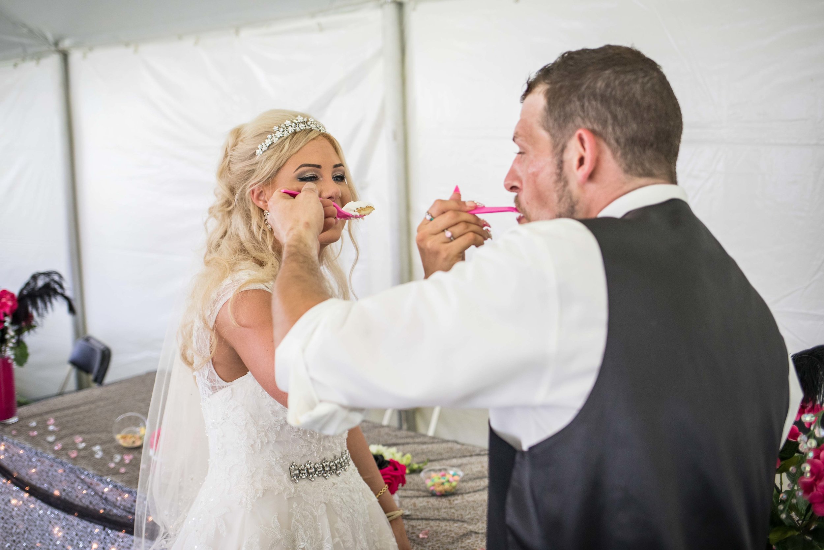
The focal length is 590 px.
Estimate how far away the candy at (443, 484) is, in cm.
255.7
